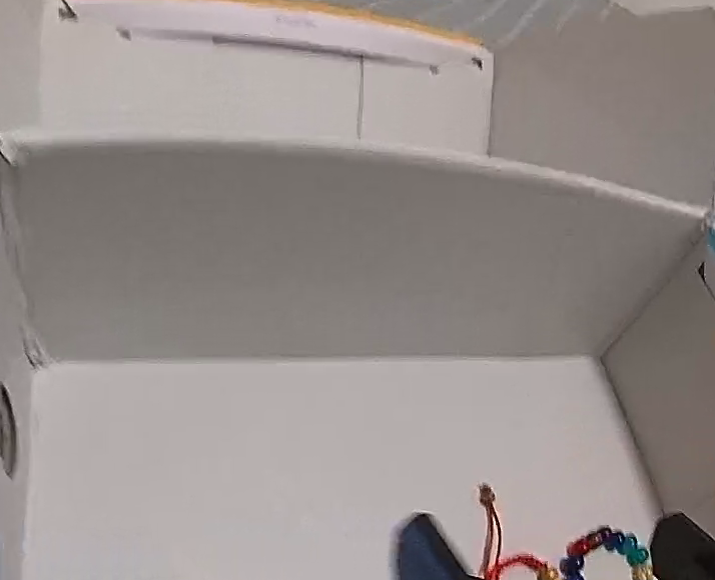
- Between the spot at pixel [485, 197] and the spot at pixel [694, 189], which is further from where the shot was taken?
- The spot at pixel [694, 189]
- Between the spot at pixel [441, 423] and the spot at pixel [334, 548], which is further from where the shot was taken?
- The spot at pixel [441, 423]
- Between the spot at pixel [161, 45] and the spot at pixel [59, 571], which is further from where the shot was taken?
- The spot at pixel [161, 45]
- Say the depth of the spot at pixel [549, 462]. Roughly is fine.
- 30 cm
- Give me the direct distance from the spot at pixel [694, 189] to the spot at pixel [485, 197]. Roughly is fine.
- 15 cm
